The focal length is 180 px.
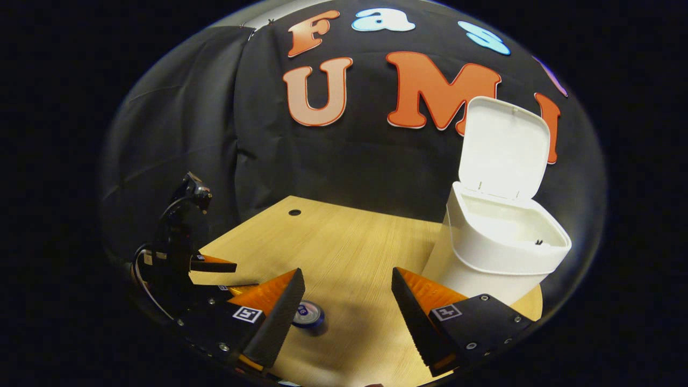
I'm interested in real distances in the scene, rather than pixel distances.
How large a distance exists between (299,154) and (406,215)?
0.555m

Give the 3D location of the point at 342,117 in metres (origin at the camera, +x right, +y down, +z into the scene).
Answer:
(-0.012, -0.325, 0.556)

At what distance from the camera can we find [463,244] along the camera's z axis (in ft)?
0.522

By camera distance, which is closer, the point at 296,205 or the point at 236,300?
the point at 236,300

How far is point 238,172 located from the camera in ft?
2.444

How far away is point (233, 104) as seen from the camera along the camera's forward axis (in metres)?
0.597

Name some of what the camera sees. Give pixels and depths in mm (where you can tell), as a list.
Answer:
- can [309, 316]: 202 mm
- bin [500, 252]

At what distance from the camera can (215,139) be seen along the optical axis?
63.5cm

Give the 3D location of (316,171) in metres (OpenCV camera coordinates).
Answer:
(-0.125, -0.133, 0.744)

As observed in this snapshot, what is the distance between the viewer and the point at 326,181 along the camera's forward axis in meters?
0.753

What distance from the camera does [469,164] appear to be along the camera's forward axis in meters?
0.278

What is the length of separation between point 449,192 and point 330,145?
49.4 centimetres

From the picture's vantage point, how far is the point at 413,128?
0.479 meters

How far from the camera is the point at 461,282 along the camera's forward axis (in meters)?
0.161

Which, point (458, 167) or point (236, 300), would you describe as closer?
point (236, 300)

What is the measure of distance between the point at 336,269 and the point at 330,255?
6.1 cm

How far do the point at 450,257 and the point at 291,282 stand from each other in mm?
192

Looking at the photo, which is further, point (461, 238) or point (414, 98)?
point (414, 98)
